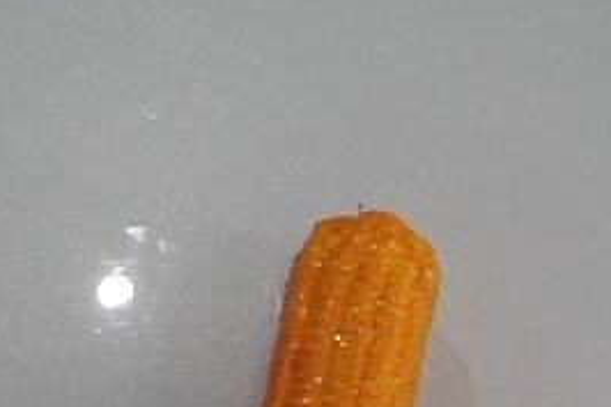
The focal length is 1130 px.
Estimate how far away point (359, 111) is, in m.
0.422
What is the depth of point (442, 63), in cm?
43.4
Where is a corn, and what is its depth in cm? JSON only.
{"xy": [364, 277], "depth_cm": 32.9}
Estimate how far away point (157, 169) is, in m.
0.409
